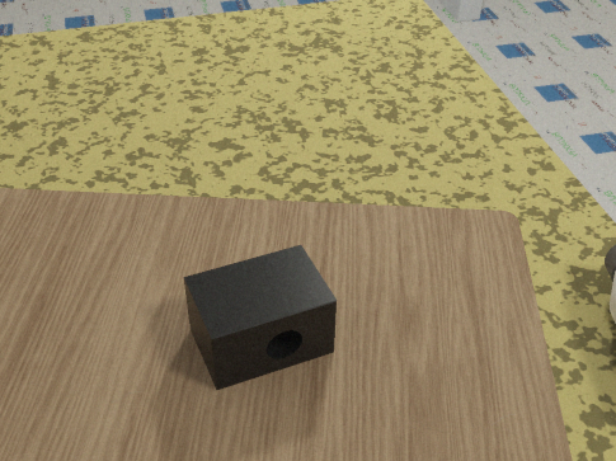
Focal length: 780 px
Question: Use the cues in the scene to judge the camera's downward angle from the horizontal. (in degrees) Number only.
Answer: 40

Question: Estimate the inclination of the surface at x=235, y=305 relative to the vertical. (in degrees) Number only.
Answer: 90

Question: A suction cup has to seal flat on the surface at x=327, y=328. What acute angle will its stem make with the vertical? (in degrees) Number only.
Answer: 90

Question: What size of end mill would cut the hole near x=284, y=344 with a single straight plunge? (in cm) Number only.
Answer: 2.1

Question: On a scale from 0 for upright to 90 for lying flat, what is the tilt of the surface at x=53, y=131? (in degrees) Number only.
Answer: 90

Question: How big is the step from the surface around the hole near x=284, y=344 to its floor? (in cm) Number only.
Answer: 1.4

